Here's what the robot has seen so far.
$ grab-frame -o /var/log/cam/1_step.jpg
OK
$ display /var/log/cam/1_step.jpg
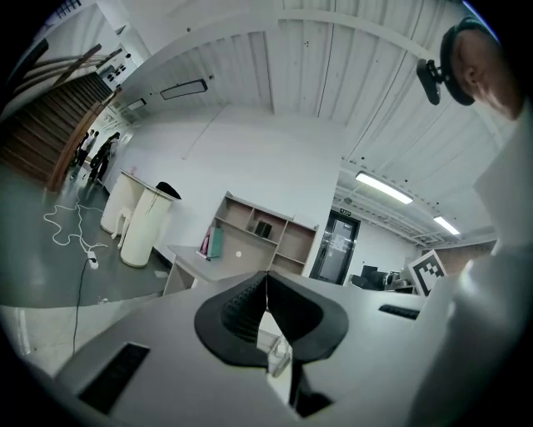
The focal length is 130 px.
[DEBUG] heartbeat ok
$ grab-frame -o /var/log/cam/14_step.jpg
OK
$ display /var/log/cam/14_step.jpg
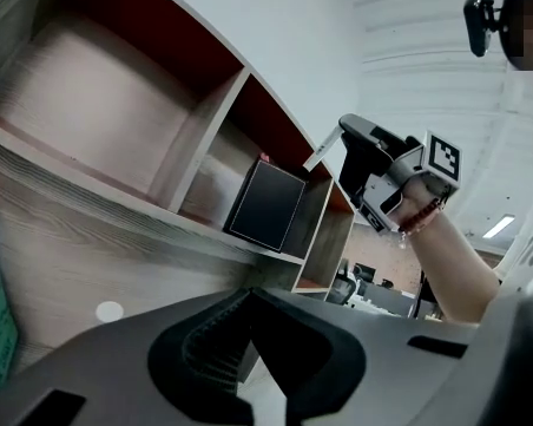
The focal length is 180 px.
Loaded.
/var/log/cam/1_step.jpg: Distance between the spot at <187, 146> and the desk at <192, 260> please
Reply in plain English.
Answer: The straight-line distance between the spot at <187, 146> and the desk at <192, 260> is 1722mm.
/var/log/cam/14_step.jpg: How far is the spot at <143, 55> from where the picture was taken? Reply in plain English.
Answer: The camera is separated from the spot at <143, 55> by 186mm.
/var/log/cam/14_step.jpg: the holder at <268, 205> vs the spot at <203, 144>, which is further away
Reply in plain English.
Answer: Looking at the holder at <268, 205> and the spot at <203, 144>, the one further back is the holder at <268, 205>.
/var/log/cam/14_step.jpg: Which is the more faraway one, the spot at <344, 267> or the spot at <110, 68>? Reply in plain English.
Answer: When the spot at <344, 267> and the spot at <110, 68> are compared by camera distance, the farther is the spot at <344, 267>.
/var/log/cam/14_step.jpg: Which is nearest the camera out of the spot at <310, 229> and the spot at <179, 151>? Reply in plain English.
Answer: Depth-wise, of the spot at <310, 229> and the spot at <179, 151>, the nearer is the spot at <179, 151>.
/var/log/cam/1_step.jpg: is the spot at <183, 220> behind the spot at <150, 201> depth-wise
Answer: yes
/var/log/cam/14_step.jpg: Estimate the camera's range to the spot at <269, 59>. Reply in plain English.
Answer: The camera is separated from the spot at <269, 59> by 371mm.
